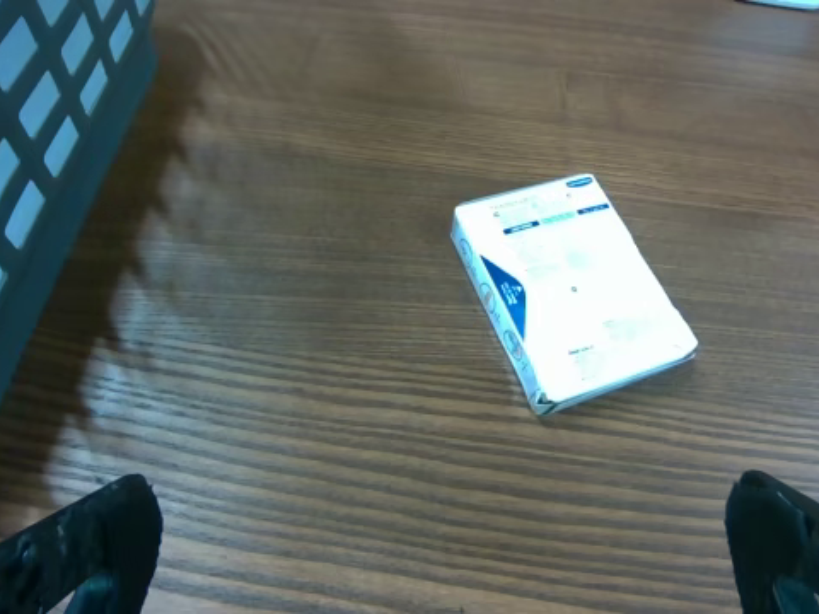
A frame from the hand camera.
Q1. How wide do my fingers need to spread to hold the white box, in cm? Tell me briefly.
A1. 8.0 cm or so.

